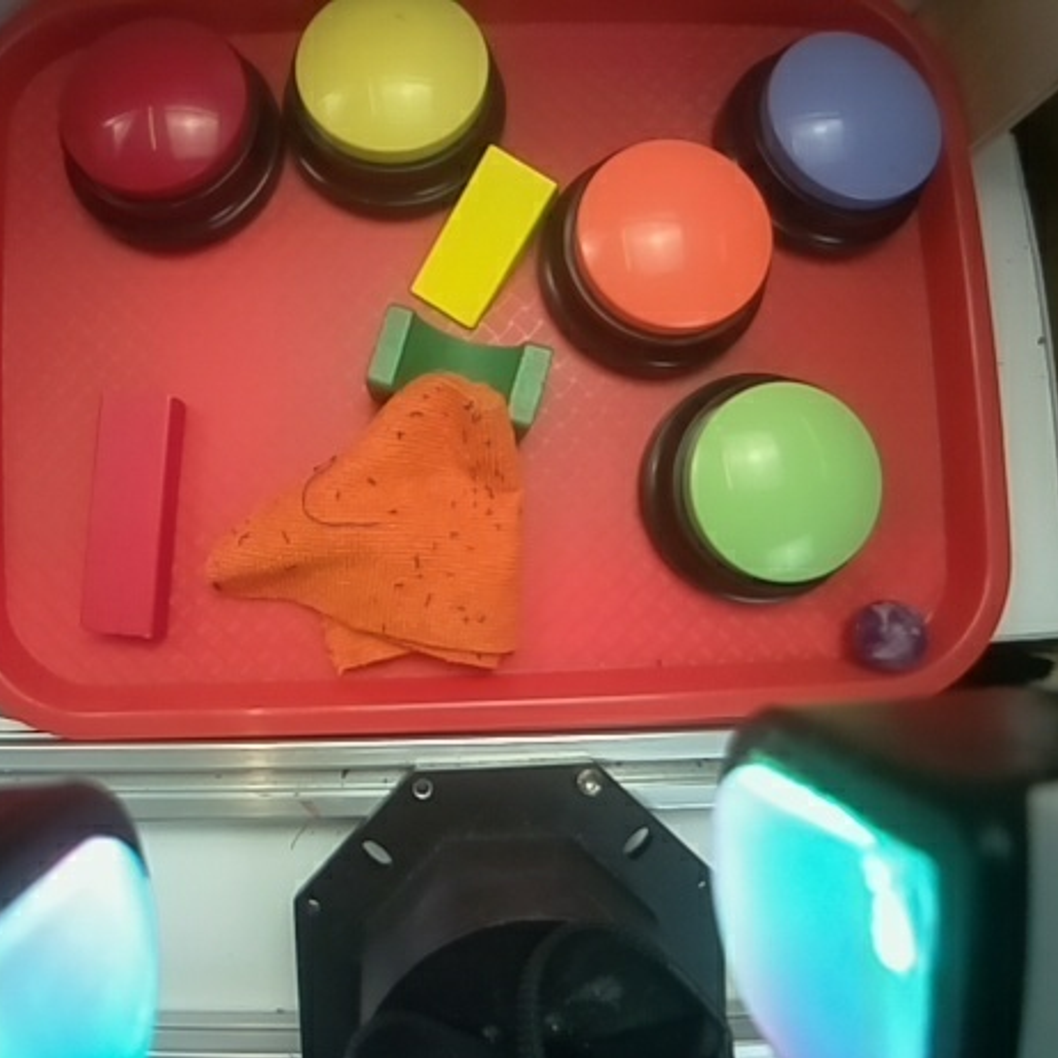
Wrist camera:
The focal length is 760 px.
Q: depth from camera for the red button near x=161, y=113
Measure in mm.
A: 260 millimeters.
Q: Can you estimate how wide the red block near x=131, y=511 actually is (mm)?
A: 31 millimeters.
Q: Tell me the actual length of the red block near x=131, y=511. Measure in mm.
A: 90 millimeters.
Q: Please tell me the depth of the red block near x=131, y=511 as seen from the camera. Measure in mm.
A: 276 millimeters.
